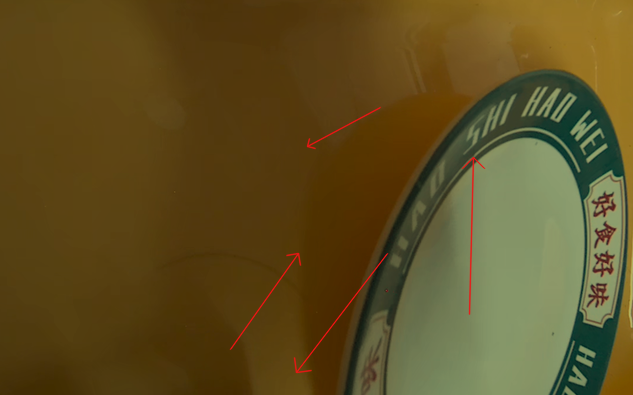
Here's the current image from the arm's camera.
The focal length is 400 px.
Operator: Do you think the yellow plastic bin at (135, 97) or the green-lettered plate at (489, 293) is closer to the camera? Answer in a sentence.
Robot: That's the yellow plastic bin.
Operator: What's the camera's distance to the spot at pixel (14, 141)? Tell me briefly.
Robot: Approximately 8.0 cm.
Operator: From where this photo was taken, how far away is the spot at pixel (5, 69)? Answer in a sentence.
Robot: Its depth is about 7.8 cm.
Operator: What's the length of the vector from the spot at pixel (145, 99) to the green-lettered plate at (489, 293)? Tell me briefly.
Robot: Approximately 12.1 cm.
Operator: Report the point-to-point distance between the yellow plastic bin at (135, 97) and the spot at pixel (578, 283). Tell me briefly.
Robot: About 19.5 cm.
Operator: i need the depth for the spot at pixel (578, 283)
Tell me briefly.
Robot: Roughly 17.5 cm.
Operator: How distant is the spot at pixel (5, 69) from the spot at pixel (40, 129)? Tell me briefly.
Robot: approx 1.0 cm
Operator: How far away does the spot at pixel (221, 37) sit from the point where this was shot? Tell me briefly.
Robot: 9.4 cm from the camera.
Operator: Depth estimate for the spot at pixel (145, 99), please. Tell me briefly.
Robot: Roughly 8.9 cm from the viewpoint.
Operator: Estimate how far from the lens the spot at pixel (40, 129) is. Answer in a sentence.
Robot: It's about 8.1 cm away.
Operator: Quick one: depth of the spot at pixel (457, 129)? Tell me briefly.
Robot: Around 9.7 cm.
